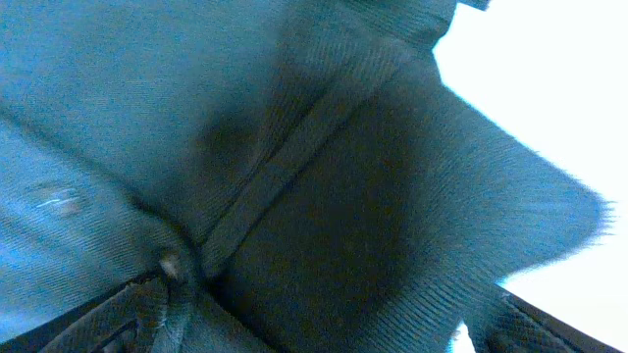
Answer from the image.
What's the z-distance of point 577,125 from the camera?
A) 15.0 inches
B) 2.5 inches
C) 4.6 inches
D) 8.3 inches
D) 8.3 inches
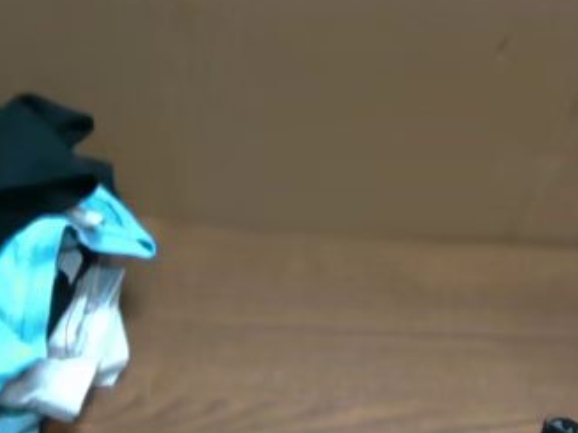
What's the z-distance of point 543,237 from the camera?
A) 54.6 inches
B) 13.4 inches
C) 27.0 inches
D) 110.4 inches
C) 27.0 inches
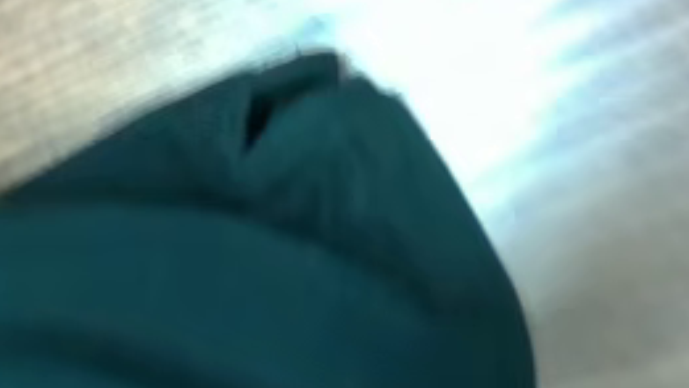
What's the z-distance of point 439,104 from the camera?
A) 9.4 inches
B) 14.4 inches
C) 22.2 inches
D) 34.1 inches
A) 9.4 inches
